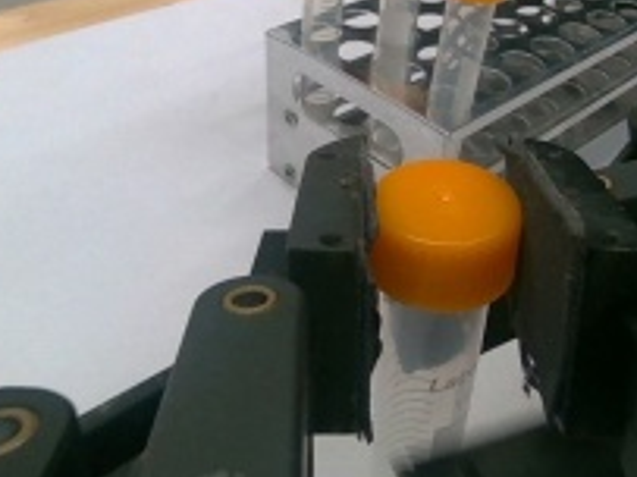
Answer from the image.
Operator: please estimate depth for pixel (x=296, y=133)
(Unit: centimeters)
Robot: Maybe 30.2 cm.
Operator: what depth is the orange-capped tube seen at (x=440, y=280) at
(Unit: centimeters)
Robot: About 8.6 cm.
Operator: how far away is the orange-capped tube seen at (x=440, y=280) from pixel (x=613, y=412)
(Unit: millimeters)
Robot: Around 25 mm, point to point.
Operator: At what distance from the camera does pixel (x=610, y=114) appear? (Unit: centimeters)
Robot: It's roughly 32.8 cm from the lens.
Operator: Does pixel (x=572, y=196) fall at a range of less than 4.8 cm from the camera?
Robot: no
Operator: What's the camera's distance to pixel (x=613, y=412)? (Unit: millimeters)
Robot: The camera is 78 mm from pixel (x=613, y=412).
